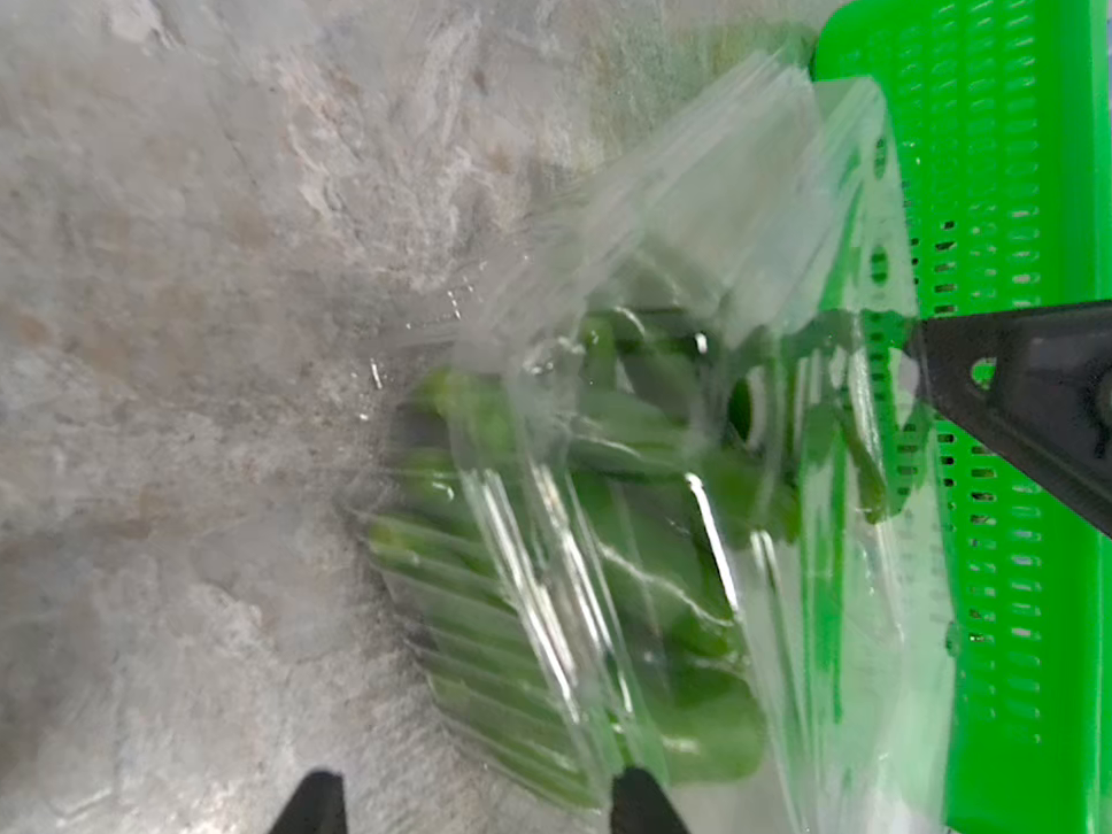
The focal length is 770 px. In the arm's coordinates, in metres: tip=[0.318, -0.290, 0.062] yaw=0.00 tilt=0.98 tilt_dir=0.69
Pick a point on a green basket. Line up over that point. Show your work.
Green basket: at (975, 39)
Spot straight below the gripper: (263, 710)
Offset right in the picture ≈ 0.243 m
Offset up in the picture ≈ 0.173 m
Picture right, in the arm's axes = (cos(yaw), sin(yaw)) = (cos(0.00), sin(0.00)) = (1.000, 0.000)
Picture up, in the arm's axes = (-sin(yaw), cos(yaw)) = (0.000, 1.000)
Move = offset right × picture right + offset up × picture up = 0.243 × (1.000, 0.000) + 0.173 × (0.000, 1.000) = (0.243, 0.173) m
Goal = tip + move = (0.318, -0.290) + (0.243, 0.173) = (0.561, -0.117) m
Length of the move = √(0.243² + 0.173²) = 0.298 m
Lined up before moving (within 0.02 m)? 0.298 ≥ 0.02, so no
